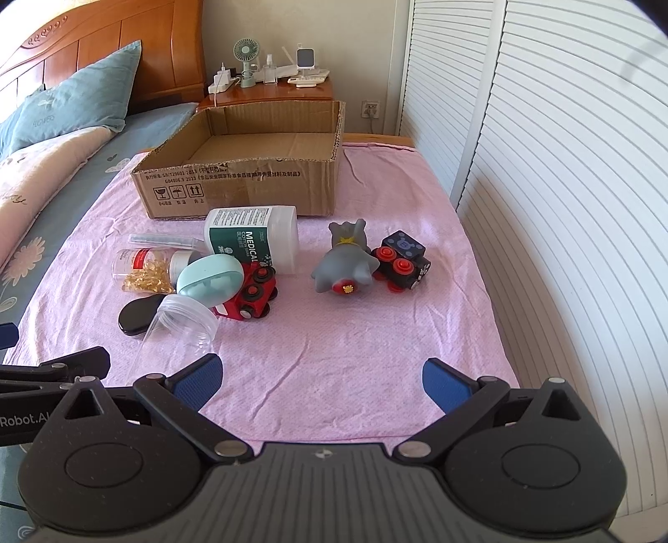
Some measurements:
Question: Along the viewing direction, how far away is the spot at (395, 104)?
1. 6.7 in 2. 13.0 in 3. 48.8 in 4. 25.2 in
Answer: 3

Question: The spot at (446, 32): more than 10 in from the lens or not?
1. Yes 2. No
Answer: 1

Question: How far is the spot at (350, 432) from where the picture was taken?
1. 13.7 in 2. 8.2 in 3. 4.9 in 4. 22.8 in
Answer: 2

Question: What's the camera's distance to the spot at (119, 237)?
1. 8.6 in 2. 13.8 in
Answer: 2

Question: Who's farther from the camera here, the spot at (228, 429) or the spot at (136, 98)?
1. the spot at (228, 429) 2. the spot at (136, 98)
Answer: 2

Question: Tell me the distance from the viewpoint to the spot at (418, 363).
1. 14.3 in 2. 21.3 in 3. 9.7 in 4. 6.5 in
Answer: 3

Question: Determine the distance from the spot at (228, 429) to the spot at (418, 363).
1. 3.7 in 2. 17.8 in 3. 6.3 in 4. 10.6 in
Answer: 3

